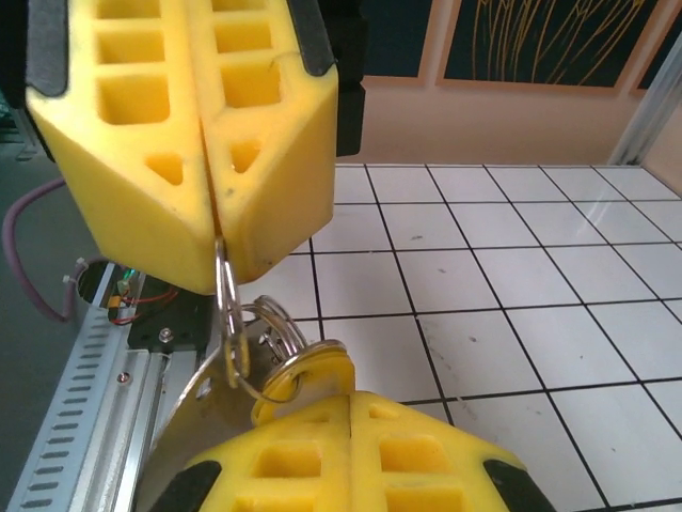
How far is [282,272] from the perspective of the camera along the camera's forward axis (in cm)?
47.4

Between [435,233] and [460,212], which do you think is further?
[460,212]

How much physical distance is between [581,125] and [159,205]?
0.86 metres

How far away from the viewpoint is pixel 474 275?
49.6 cm

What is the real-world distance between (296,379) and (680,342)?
1.716ft

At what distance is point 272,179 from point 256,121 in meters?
0.01

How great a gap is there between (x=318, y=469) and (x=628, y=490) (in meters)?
0.37

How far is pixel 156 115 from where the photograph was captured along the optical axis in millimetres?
74

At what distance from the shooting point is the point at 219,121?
6.8 cm

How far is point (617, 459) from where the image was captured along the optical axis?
342 millimetres

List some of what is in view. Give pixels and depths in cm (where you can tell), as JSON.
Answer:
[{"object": "silvery key", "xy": [175, 433]}, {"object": "keyring", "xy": [224, 286]}, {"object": "flat brass-gold key", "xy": [314, 374], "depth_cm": 8.1}]

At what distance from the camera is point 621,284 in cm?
50.4

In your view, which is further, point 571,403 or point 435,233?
point 435,233

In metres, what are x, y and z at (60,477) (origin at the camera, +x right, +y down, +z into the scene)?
(-0.202, 0.159, 0.299)

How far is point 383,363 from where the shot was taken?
1.292 ft

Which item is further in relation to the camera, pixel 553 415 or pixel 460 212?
pixel 460 212

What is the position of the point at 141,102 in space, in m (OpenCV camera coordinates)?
(-0.034, -0.026, 0.072)

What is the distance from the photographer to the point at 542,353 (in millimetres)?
418
